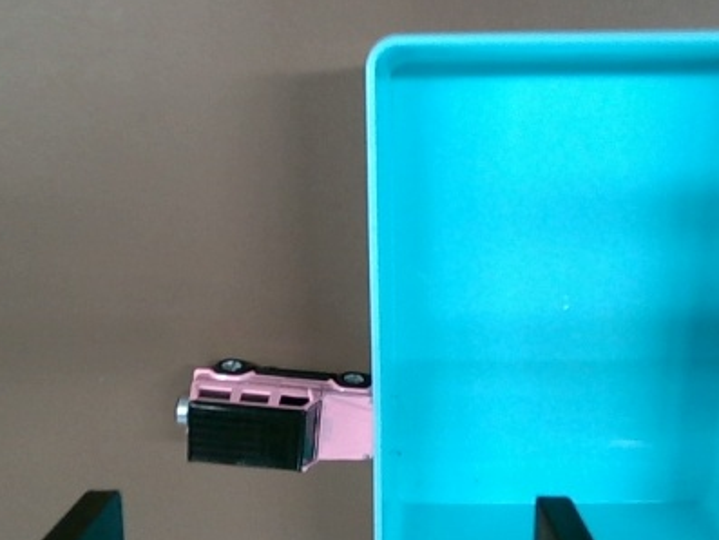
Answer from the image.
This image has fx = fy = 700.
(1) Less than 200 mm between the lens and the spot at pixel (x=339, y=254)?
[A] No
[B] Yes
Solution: [A]
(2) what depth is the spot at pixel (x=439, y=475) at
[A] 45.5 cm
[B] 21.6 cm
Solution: [A]
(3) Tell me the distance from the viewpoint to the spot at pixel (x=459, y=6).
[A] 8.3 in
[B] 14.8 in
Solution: [B]
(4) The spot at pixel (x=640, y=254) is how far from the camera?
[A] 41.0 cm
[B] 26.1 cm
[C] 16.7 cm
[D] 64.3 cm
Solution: [A]
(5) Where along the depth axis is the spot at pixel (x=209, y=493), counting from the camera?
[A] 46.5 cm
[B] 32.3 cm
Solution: [A]
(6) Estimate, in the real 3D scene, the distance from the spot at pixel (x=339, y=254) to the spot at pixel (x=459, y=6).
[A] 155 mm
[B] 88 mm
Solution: [A]
